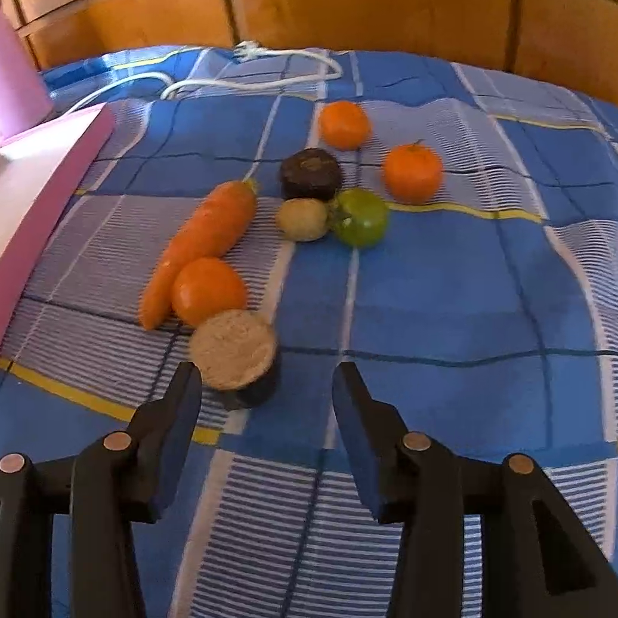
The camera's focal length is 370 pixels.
- Does the green tomato have a width larger than 2 inches? True or false?
- False.
- the small yellowish fruit how wide
Give it in inches. Roughly is fine.
- 1 inch.
- what is distance of the carrot to the camera
Give it in inches. Roughly is fine.
- 7 inches.
- At what distance from the camera does the green tomato appear? Give it in inches. Roughly is fine.
- 7 inches.
